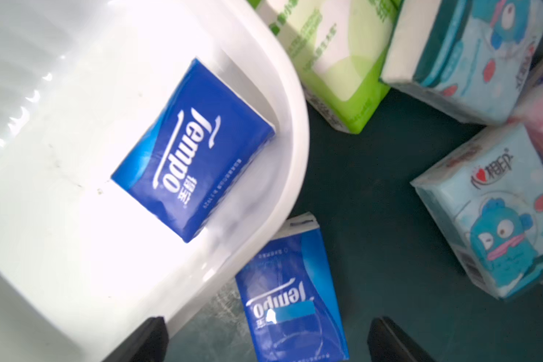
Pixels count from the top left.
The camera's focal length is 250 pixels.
Suppose the light blue pack at [487, 192] stays put and the dark blue pack at [195, 149] is blown away from it. Would the dark blue pack at [195, 149] drift to the right in the photo?
1: yes
2: no
=> 2
Suppose the picture is rotated 180 degrees. Which side of the gripper would the light blue pack at [487, 192] then be on, right or left?
1: right
2: left
=> 2
If you crop this photo a little at a time from the top edge, which of the teal pack at [493, 15] or the light blue pack at [487, 192] gets cut off first?
1: the light blue pack
2: the teal pack
=> 2
To shift a digital zoom from framing the dark blue pack at [195, 149] to framing the teal pack at [493, 15], which horizontal direction must the view pan in the image, right or left?
1: right
2: left
=> 1
Which half of a mirrored copy of this photo contains the teal pack at [493, 15], right or left?
1: left
2: right
=> 1
